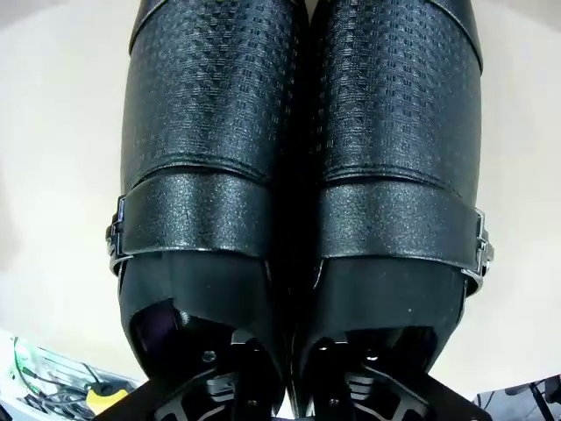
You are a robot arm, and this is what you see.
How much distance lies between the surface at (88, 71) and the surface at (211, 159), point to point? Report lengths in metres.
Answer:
0.118 metres
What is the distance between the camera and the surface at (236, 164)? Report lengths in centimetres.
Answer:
Around 9.7 centimetres.
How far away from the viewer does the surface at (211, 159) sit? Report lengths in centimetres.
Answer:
I'd estimate 9.6 centimetres.
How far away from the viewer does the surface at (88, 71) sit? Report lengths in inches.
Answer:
Roughly 5.6 inches from the viewpoint.
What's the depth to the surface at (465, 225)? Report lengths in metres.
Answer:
0.097 metres or so.
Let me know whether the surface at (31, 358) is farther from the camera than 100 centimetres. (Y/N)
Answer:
N
